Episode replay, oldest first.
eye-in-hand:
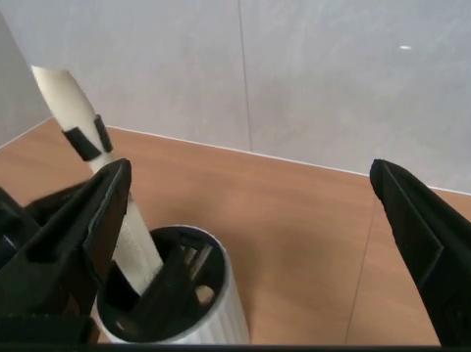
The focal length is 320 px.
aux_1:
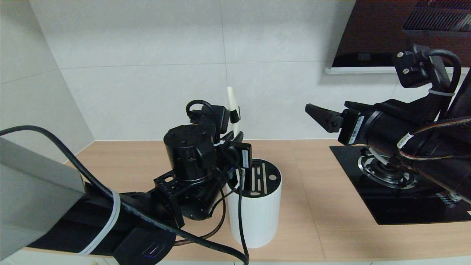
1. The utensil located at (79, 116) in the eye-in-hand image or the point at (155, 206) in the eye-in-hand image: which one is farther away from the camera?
The point at (155, 206) in the eye-in-hand image
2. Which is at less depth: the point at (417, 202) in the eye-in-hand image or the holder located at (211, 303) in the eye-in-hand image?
The point at (417, 202) in the eye-in-hand image
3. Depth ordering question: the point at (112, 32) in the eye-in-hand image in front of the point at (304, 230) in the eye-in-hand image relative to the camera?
No
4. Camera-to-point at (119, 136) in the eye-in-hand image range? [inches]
38.4 inches
